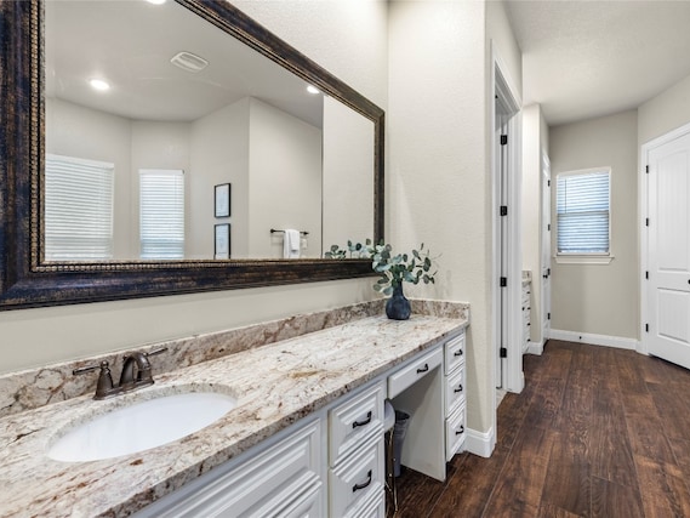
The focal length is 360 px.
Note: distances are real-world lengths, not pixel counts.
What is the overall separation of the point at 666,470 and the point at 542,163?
10.8 ft

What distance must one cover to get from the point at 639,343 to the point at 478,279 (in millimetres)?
3697

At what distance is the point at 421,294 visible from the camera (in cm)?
229

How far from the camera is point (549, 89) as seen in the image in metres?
3.85

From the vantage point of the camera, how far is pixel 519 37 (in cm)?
295

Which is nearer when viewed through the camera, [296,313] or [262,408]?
[262,408]

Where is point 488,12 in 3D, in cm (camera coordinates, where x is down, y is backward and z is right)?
(-144, -209, 83)

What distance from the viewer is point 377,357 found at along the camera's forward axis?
133 centimetres

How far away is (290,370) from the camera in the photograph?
1169 mm

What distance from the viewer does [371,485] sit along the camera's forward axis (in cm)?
125

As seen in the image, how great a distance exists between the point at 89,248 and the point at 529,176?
4359mm

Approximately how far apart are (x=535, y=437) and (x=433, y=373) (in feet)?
3.66

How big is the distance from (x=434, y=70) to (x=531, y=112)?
2.61m

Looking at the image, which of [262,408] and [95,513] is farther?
[262,408]

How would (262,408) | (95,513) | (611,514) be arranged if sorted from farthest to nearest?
(611,514) → (262,408) → (95,513)

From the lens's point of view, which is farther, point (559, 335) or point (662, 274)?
point (559, 335)

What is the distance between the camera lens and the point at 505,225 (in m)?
2.89

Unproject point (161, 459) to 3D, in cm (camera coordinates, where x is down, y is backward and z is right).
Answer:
(38, -66, -35)

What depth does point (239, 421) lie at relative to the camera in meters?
0.81

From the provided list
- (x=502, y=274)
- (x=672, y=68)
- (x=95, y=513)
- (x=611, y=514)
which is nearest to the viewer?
(x=95, y=513)

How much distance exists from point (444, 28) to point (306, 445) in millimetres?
2356

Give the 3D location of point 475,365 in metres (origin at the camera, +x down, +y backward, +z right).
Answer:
(0.63, -2.11, 0.77)

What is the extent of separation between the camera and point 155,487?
1.94 ft
